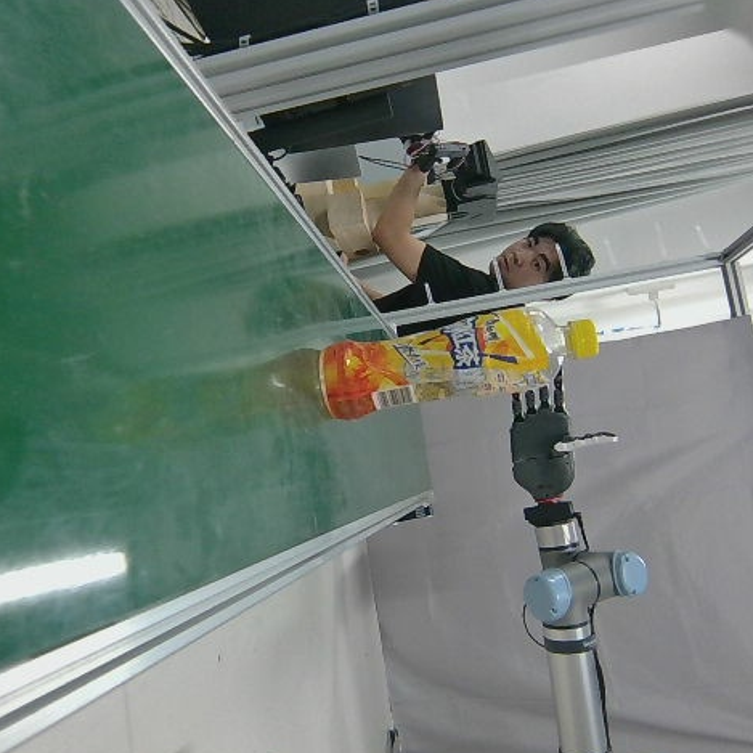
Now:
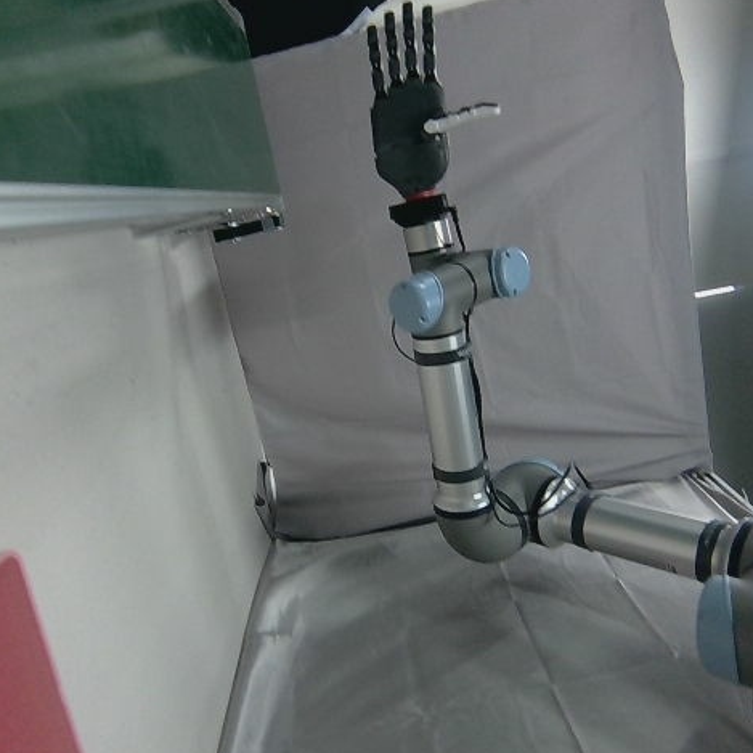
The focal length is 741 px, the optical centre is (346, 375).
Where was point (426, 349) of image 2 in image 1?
[554, 636]
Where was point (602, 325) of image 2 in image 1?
[721, 626]
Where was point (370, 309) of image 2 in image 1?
[500, 590]
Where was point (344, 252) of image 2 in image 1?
[479, 538]
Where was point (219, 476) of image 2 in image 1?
[359, 735]
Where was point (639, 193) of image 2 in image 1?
[748, 507]
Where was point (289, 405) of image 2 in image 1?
[421, 674]
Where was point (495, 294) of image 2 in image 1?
[616, 593]
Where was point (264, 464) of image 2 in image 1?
[392, 733]
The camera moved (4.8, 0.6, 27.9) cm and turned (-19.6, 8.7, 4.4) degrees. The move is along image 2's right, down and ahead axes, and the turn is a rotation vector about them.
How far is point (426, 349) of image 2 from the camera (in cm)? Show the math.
Match in image 1: (554, 636)
Lens distortion: small
Corrected for the turn = (554, 636) rotated by (19.6, -8.7, -4.4) degrees = (436, 358)
Shift in x = 436 - 426 = 10 px
Pixels from centre = 436 - 346 = 90 px
Depth = (focal length · move right - pixels from centre · move ahead) / shift = (741 · 4.8 - 90 · 27.9) / 10 = (3556.8 - 2511) / 10 = 1045.8 / 10 = 104.6 cm
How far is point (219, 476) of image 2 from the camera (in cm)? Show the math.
Match in image 1: (359, 735)
Lens distortion: small
Corrected for the turn = (359, 735) rotated by (19.6, -8.7, -4.4) degrees = (265, 460)
Shift in x = 265 - 219 = 46 px
Pixels from centre = 265 - 346 = -81 px
Depth = (focal length · move right - pixels from centre · move ahead) / shift = (741 · 4.8 - (-81) · 27.9) / 46 = (3556.8 - (-2259.9)) / 46 = 5816.7 / 46 = 126.5 cm
